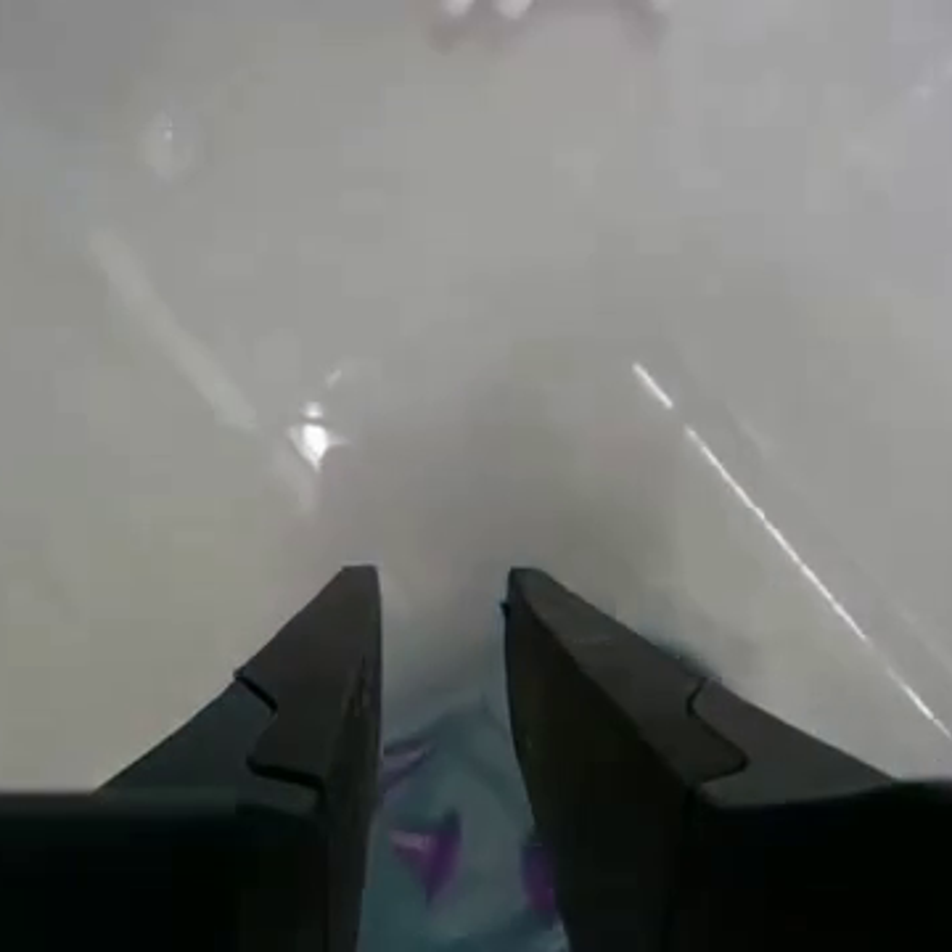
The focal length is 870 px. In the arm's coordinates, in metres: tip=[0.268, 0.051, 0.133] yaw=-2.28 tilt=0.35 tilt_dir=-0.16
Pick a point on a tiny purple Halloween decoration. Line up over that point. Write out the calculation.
Tiny purple Halloween decoration: at (427, 847)
Spot straight below the gripper: (506, 504)
Offset right in the picture ~ -0.020 m
Offset up in the picture ~ -0.101 m
Picture right, in the arm's axes = (cos(yaw), sin(yaw)) = (cos(-2.28), sin(-2.28)) = (-0.651, -0.759)
Picture up, in the arm's axes = (-sin(yaw), cos(yaw)) = (0.759, -0.651)
Move = offset right * picture right + offset up * picture up = -0.020 * (-0.651, -0.759) + (-0.101) * (0.759, -0.651) = (-0.064, 0.081) m
New position = tip + move = (0.268, 0.051) + (-0.064, 0.081) = (0.204, 0.132) m
Length of the move = sqrt((-0.064)**2 + 0.081**2) = 0.103 m
Lined up before moving (within 0.02 m)? 0.103 >= 0.02, so no
